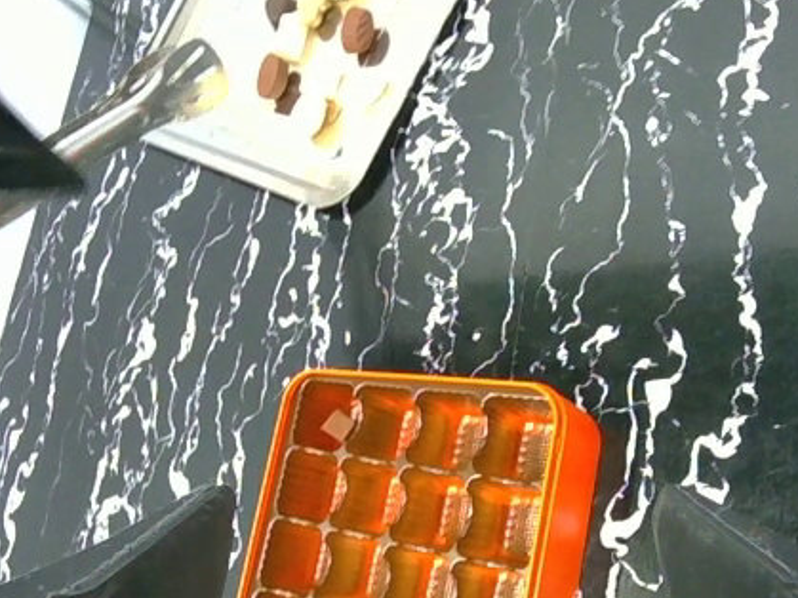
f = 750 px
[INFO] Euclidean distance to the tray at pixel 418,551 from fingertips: 28.0 centimeters
